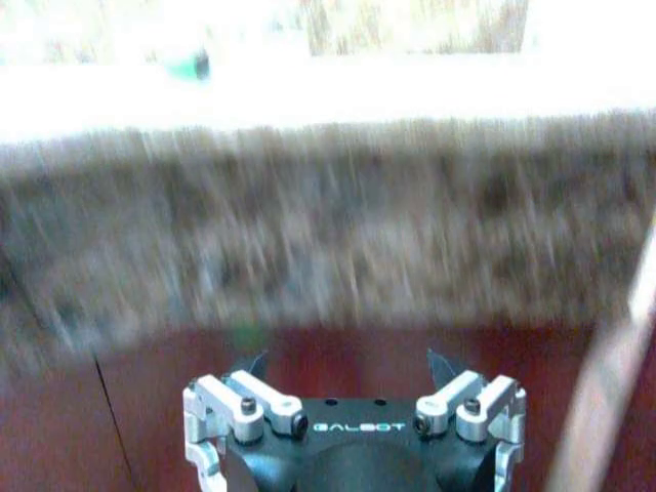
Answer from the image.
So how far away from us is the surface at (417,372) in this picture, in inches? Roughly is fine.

17

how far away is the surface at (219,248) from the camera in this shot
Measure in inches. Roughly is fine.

16

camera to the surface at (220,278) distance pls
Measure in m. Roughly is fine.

0.42

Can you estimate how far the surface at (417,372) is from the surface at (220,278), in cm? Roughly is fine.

27

